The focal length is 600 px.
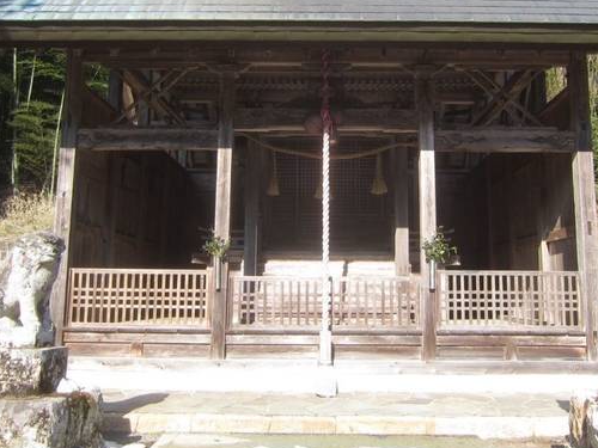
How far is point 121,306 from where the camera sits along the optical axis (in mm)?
7711

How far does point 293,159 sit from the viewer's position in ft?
39.4

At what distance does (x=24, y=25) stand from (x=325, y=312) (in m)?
4.83

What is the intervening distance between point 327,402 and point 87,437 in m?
2.48

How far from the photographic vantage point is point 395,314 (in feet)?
24.5

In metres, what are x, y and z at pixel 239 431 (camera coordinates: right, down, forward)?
(-0.46, 1.62, 4.92)

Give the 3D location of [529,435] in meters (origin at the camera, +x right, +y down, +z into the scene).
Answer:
(1.83, 1.67, 4.89)

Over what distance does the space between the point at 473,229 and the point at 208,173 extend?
5.87 meters

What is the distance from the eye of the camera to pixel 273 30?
6921 mm

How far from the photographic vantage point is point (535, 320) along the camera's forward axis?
314 inches

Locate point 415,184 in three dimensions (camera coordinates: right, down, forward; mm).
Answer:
(2341, -800, 11985)

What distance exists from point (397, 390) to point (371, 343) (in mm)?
819

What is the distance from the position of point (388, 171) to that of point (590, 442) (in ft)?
27.0

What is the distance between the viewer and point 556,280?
7.50 metres

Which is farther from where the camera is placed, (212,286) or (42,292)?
(212,286)

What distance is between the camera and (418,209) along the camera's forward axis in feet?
38.7

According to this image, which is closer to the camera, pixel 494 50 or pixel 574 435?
pixel 574 435

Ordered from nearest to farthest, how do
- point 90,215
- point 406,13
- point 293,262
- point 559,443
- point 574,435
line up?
point 574,435 → point 559,443 → point 406,13 → point 90,215 → point 293,262

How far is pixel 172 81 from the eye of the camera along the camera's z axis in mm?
8421

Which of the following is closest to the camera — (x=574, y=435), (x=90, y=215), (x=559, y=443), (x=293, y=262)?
(x=574, y=435)

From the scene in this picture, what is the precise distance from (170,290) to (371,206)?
5451 mm

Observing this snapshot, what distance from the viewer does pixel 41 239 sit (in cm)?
406

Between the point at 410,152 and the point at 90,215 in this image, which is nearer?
the point at 90,215
